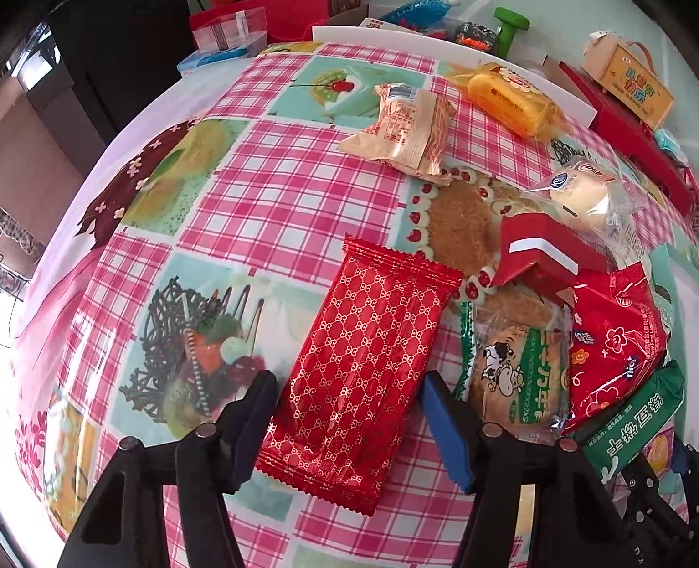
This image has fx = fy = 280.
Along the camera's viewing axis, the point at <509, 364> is 4.1 in out.
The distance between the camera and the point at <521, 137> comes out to 7.3 in.
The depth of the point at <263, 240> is 5.8 in.
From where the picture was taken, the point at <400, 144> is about 5.7 in away.
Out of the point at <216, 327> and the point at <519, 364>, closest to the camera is the point at <519, 364>.
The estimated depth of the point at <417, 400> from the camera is 4.5 in.
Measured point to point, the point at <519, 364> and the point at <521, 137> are 7.8 in apart.
